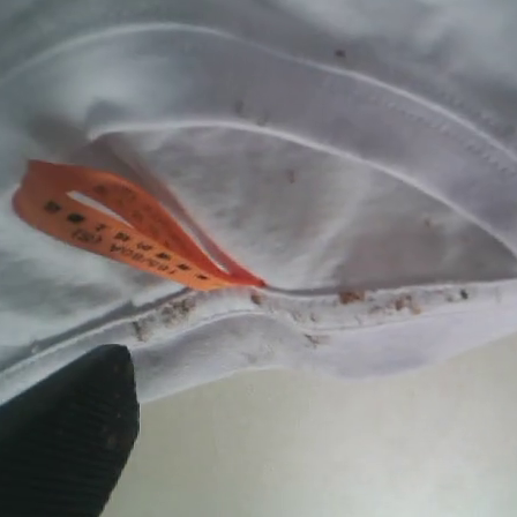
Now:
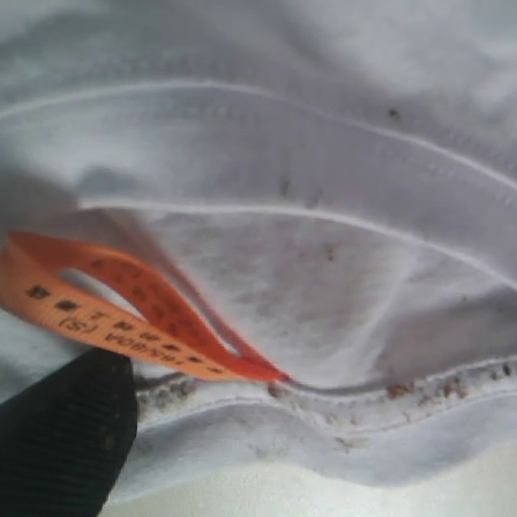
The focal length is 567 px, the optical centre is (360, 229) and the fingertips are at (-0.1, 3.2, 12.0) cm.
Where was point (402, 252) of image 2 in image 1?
[354, 176]
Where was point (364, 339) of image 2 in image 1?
[320, 249]
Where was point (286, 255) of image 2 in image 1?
[255, 178]
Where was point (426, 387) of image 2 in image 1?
[377, 298]
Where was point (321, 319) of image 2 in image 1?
[283, 230]
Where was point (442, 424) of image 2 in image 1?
[398, 332]
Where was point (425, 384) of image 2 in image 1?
[376, 296]
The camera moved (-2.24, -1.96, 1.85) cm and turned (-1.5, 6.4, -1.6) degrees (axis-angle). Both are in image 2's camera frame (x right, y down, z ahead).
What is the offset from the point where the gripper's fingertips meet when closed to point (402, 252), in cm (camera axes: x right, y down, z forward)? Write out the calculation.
Same point in image 1: (354, 176)
Lens distortion: small
Corrected for the turn = (354, 176) rotated by (1.5, -6.4, 1.6) degrees = (292, 159)
Parallax in x = 292 − 402 = -110 px
Pixels from centre = 292 − 360 = -68 px
Depth = (focal length × move right − pixels from centre × move ahead) ÷ parallax = (567 × (-2.24) − (-68) × 1.85) ÷ (-110) = (-1270.08 − (-125.8)) ÷ (-110) = -1144.28 ÷ (-110) = 10.4 cm
Right of the camera = (x − centre x) × depth ÷ focal length = (402 − 360) × 10.4 ÷ 567 = 0.8 cm
Down from the camera = (y − centre y) × depth ÷ focal length = (252 − 229) × 10.4 ÷ 567 = 0.4 cm
From the fingertips = (right, down, depth) − fingertips = (0.8, 0.4, 10.4) − (-0.1, 3.2, 12.0) = (0.9, -2.8, -1.6) cm
Would the fingertips close on that exact spot? no
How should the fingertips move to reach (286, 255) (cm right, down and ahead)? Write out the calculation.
Same point in image 1: (255, 178)
Lens distortion: small
Corrected for the turn = (255, 178) rotated by (1.5, -6.4, 1.6) degrees = (189, 157)
Parallax in y = 157 − 255 = -98 px
Pixels from centre = 157 − 229 = -72 px
Depth = (focal length × move down − pixels from centre × move ahead) ÷ parallax = (567 × (-1.96) − (-72) × 1.85) ÷ (-98) = (-1111.32 − (-133.2)) ÷ (-98) = -978.12 ÷ (-98) = 10.0 cm
Right of the camera = (x − centre x) × depth ÷ focal length = (286 − 360) × 10.0 ÷ 567 = -1.3 cm
Down from the camera = (y − centre y) × depth ÷ focal length = (255 − 229) × 10.0 ÷ 567 = 0.5 cm
From the fingertips = (right, down, depth) − fingertips = (-1.3, 0.5, 10.0) − (-0.1, 3.2, 12.0) = (-1.2, -2.7, -2.0) cm
Would the fingertips close on that exact spot? no
